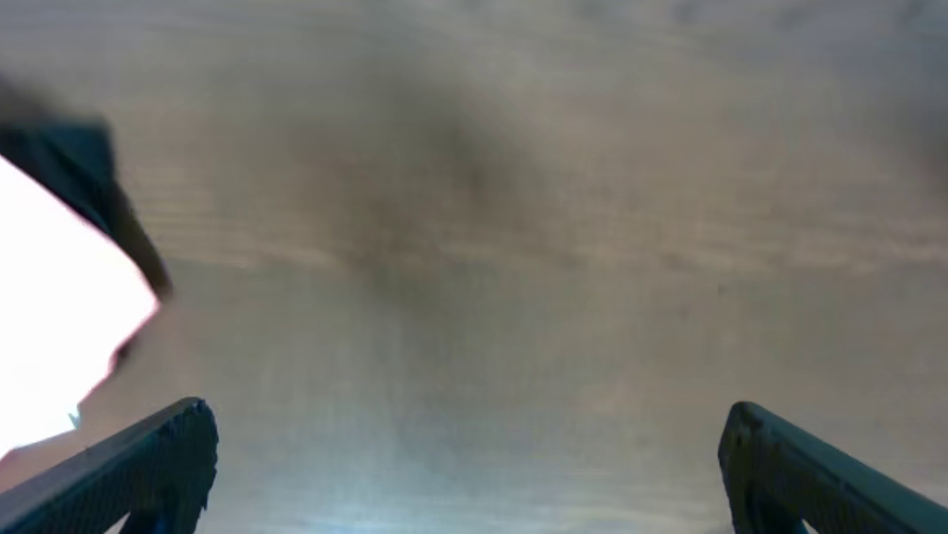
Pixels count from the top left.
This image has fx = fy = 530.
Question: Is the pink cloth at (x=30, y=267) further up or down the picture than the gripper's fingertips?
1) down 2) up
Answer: 2

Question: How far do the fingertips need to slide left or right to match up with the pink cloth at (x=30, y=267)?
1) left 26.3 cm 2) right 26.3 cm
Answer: 1

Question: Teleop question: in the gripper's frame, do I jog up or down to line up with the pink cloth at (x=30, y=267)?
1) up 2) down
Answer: 2

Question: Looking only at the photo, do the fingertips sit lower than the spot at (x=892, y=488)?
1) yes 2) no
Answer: 2

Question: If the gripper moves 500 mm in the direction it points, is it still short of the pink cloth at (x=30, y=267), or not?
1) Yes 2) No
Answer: 2

